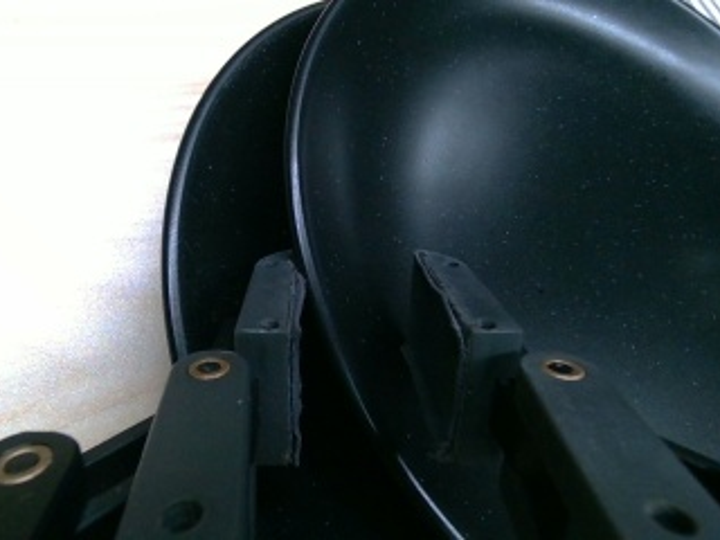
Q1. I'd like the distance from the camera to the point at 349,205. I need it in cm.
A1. Approximately 12.4 centimeters.

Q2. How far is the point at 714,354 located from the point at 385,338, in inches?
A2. Approximately 5.1 inches.

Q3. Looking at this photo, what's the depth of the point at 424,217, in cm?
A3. Approximately 14.6 centimeters.

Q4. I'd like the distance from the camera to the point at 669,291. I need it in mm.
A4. Approximately 179 millimeters.

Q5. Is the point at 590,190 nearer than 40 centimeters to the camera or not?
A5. Yes.

